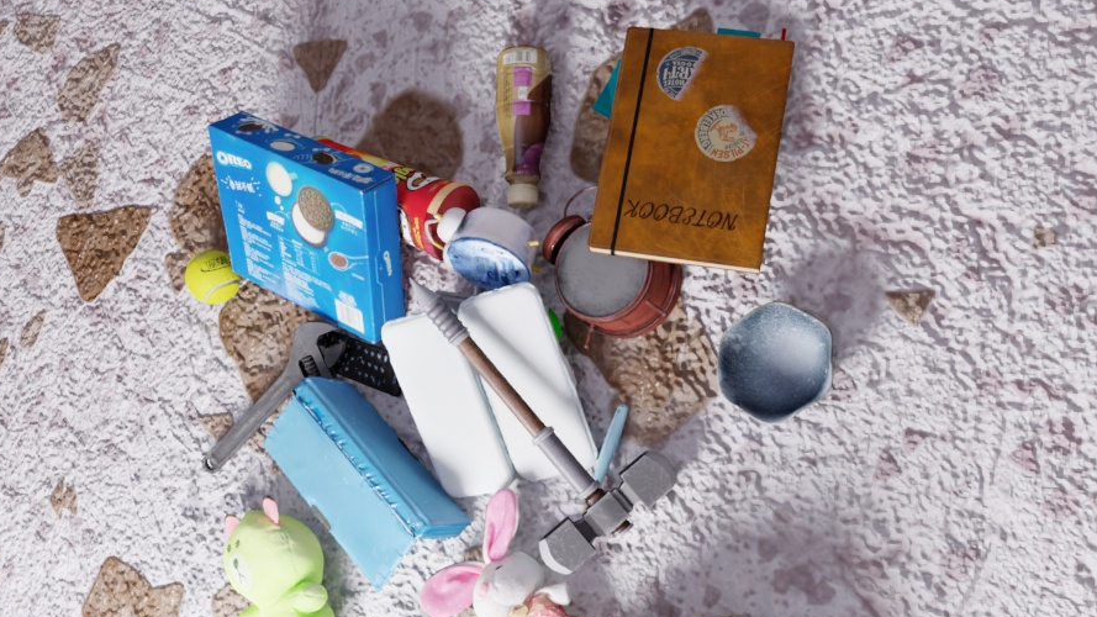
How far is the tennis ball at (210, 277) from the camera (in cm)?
138.1
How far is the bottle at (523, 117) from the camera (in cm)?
119.6
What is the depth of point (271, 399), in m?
1.322
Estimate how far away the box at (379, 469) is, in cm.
123.7
